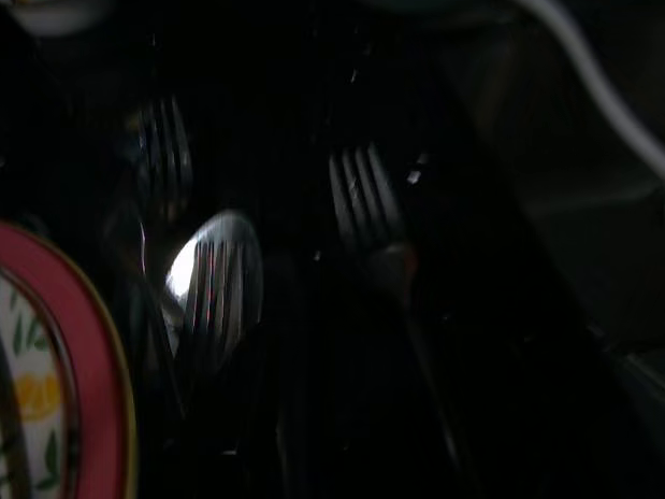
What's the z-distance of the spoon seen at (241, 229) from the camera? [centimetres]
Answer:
15.8 cm
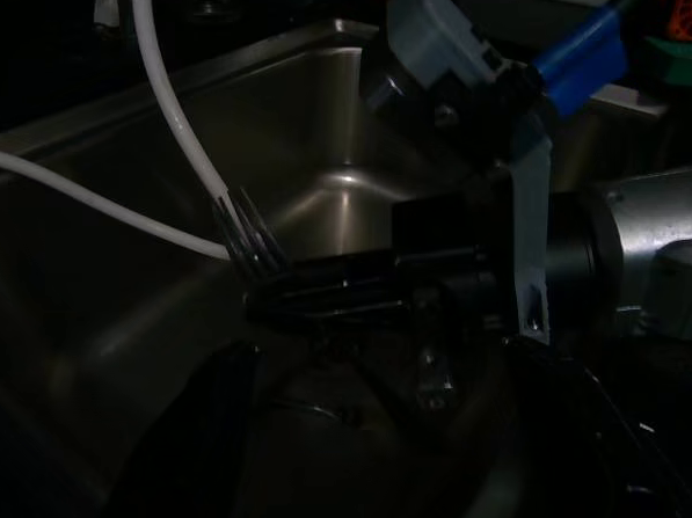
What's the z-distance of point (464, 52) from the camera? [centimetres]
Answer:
11.9 cm
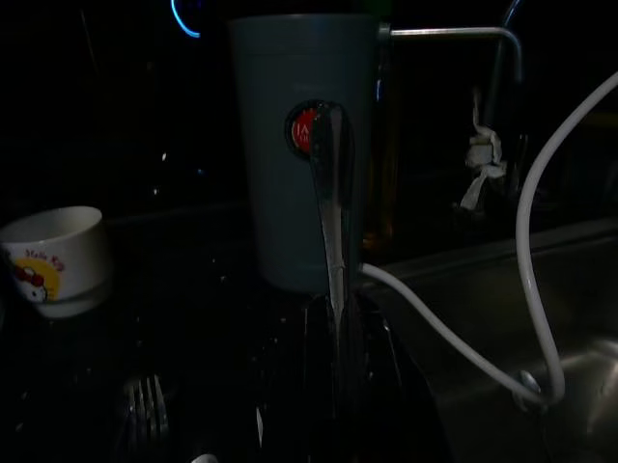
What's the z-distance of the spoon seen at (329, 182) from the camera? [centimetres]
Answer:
9.5 cm
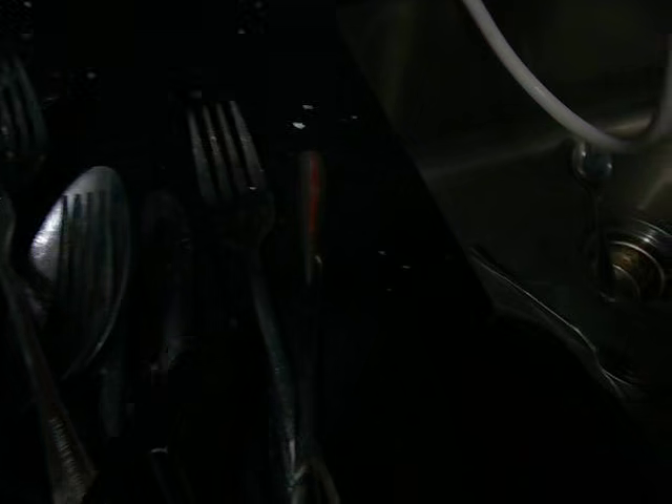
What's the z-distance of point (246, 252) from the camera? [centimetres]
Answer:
13.3 cm
